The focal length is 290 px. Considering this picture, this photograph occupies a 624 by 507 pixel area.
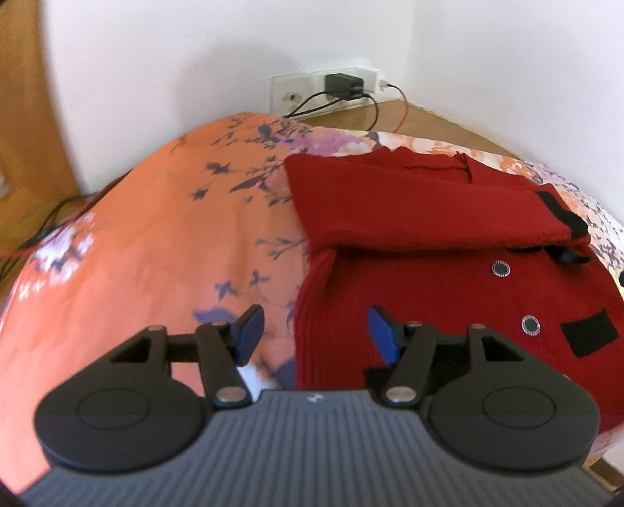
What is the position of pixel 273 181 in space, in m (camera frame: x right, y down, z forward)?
(-0.053, -0.073, 0.346)

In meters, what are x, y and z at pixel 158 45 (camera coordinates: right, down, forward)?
(-0.202, -0.251, 0.264)

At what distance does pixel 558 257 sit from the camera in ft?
0.890

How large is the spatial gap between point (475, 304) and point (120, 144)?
44.9 centimetres

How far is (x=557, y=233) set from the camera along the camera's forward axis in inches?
10.76

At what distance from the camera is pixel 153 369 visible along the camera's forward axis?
0.064 meters

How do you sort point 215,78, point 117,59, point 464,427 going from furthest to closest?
1. point 215,78
2. point 117,59
3. point 464,427

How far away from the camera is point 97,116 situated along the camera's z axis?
25.9 centimetres

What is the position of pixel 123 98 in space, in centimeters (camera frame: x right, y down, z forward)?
(-24.6, -18.2, 27.3)

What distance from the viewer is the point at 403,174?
0.325 meters

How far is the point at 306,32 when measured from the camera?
1.331 feet

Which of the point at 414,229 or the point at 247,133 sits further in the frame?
the point at 247,133

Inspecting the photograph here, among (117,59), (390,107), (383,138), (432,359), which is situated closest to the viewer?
(432,359)

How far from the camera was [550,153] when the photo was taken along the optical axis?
0.469 meters

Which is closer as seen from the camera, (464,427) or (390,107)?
(464,427)

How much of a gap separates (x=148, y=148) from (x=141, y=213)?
0.122 m

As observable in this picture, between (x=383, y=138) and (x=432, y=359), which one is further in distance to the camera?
(x=383, y=138)

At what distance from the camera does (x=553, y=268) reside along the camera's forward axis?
0.866ft

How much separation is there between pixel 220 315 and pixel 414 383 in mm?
169

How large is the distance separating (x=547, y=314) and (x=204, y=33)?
53.0cm

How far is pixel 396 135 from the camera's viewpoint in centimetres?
44.5

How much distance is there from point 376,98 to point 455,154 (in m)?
0.309

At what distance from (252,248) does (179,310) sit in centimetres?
8.9
